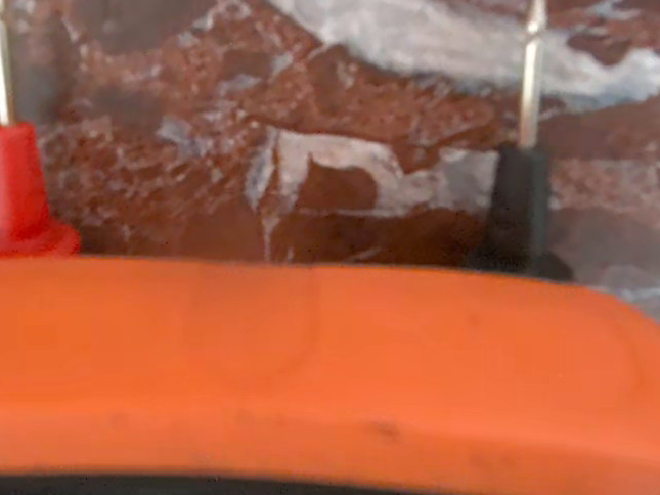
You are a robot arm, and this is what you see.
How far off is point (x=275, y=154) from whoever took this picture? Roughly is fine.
roughly 9 cm
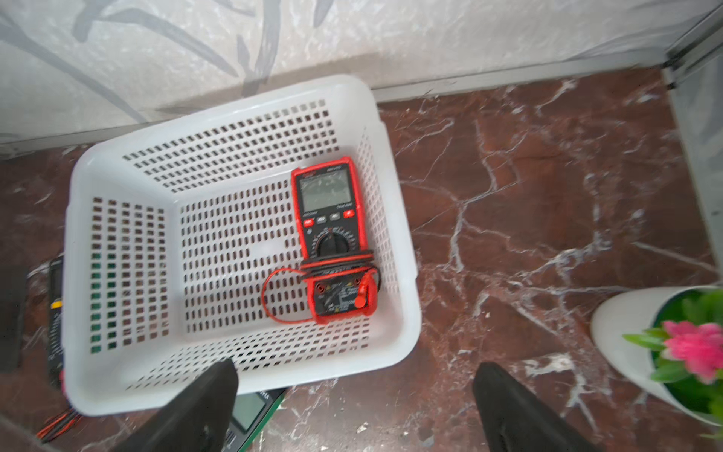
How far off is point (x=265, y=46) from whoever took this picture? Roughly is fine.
roughly 32 cm
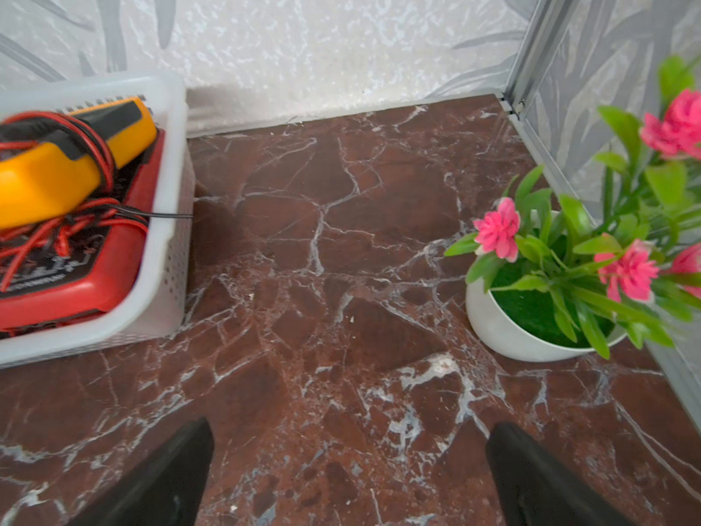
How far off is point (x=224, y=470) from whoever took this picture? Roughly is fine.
roughly 23 cm
